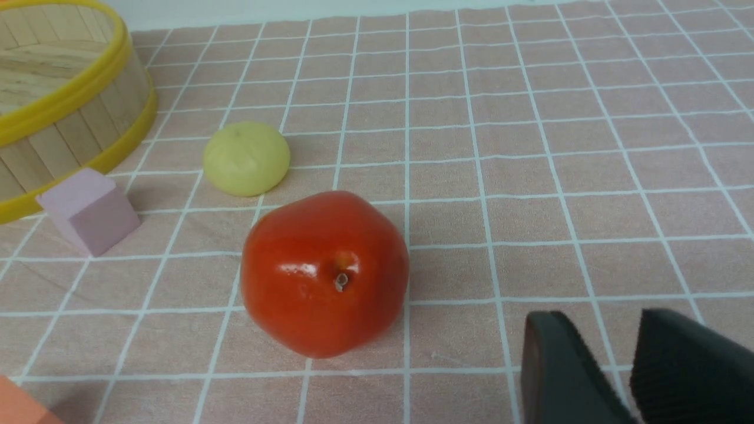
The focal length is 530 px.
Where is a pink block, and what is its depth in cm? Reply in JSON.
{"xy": [89, 212], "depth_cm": 31.0}
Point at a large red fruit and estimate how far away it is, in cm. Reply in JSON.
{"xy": [324, 274], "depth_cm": 21.8}
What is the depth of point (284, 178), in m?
0.370
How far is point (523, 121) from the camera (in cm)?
39.6
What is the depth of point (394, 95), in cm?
43.5
